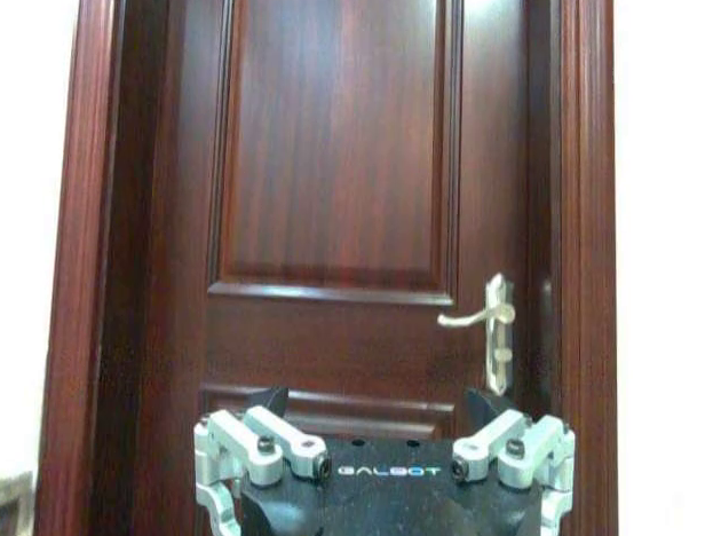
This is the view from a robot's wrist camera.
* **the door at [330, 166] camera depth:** 68.1 cm
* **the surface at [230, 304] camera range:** 68.0 cm
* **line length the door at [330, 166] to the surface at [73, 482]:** 56.0 cm
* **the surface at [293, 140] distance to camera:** 69.6 cm
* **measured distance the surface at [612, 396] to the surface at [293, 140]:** 58.4 cm
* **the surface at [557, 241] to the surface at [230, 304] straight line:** 54.2 cm
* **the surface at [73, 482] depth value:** 57.5 cm
